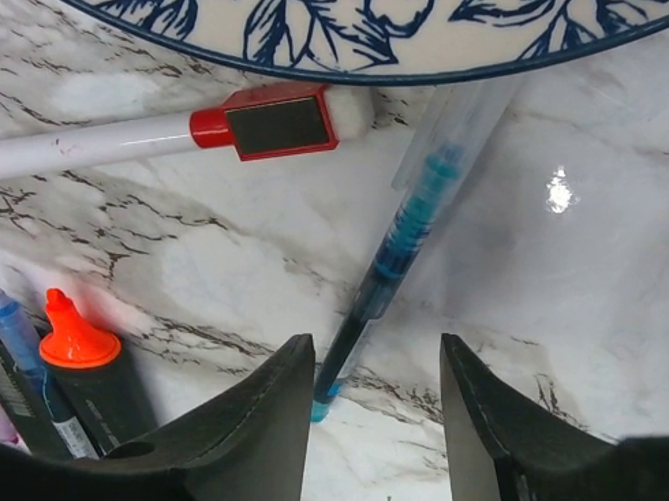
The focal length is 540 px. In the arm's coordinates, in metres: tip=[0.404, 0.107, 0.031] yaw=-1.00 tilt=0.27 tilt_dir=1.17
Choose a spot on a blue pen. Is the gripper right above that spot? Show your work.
Blue pen: at (463, 115)
Going straight down, the gripper lands at: (384, 313)
Error right in the picture ≈ 0.020 m
Error up in the picture ≈ 0.062 m
Picture right, in the arm's axes = (cos(yaw), sin(yaw)) = (cos(-1.00), sin(-1.00)) = (0.540, -0.841)
Picture up, in the arm's axes = (-sin(yaw), cos(yaw)) = (0.841, 0.540)
Move = error right × picture right + error up × picture up = 0.020 × (0.540, -0.841) + 0.062 × (0.841, 0.540) = (0.063, 0.017) m
Goal = tip + move = (0.404, 0.107) + (0.063, 0.017) = (0.467, 0.124) m
Distance to move = √(0.063² + 0.017²) = 0.065 m
Lined up (within 0.02 m)? 0.065 ≥ 0.02, so no
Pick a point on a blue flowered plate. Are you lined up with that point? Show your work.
Blue flowered plate: at (374, 14)
Going straight down, the gripper lands at: (384, 313)
Error right in the picture ≈ 0.004 m
Error up in the picture ≈ 0.086 m
Picture right, in the arm's axes = (cos(yaw), sin(yaw)) = (cos(-1.00), sin(-1.00)) = (0.540, -0.841)
Picture up, in the arm's axes = (-sin(yaw), cos(yaw)) = (0.841, 0.540)
Move = error right × picture right + error up × picture up = 0.004 × (0.540, -0.841) + 0.086 × (0.841, 0.540) = (0.074, 0.043) m
Goal = tip + move = (0.404, 0.107) + (0.074, 0.043) = (0.478, 0.150) m
Distance to move = √(0.074² + 0.043²) = 0.086 m
Lined up (within 0.02 m)? 0.086 ≥ 0.02, so no
